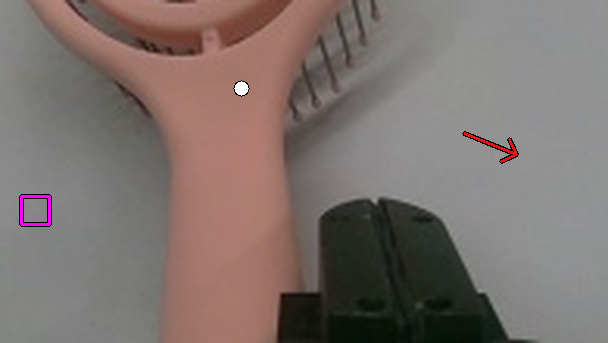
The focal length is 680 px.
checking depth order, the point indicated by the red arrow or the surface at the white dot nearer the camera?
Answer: The surface at the white dot is closest.
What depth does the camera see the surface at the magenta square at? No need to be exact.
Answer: 14 cm or so.
